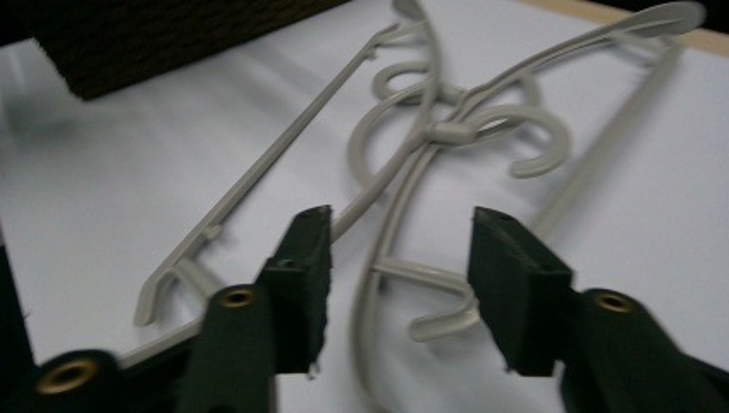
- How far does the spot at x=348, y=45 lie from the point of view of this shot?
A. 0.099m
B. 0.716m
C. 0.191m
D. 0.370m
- D. 0.370m
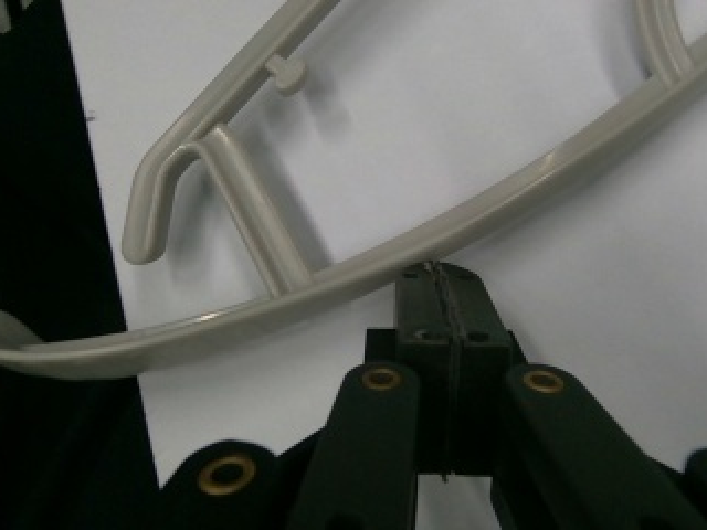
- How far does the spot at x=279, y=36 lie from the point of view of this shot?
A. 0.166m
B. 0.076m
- A. 0.166m
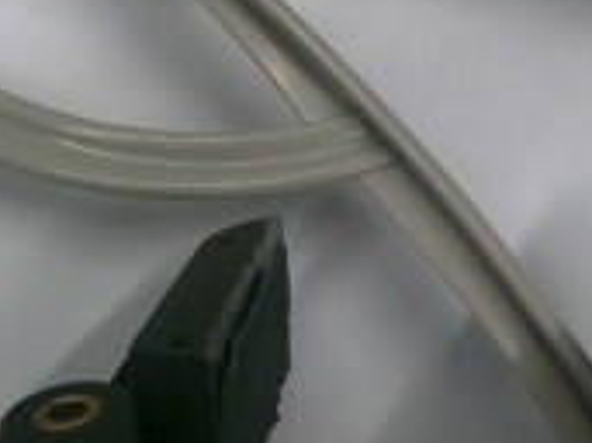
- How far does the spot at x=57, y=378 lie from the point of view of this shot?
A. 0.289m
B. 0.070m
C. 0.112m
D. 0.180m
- C. 0.112m
